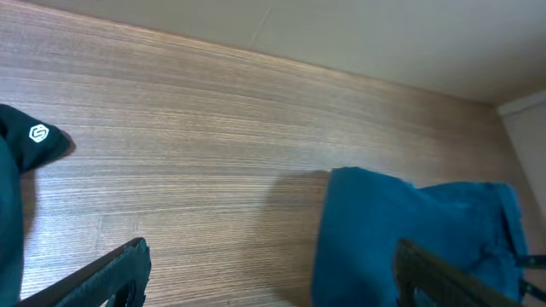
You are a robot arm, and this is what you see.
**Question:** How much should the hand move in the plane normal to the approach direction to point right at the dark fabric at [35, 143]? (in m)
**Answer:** Left 0.259 meters, then down 0.049 meters

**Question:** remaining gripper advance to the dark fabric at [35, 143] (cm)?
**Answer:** Around 20.0 centimeters

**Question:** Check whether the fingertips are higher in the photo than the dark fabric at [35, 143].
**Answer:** No

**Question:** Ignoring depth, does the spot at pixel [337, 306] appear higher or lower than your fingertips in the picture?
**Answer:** Lower

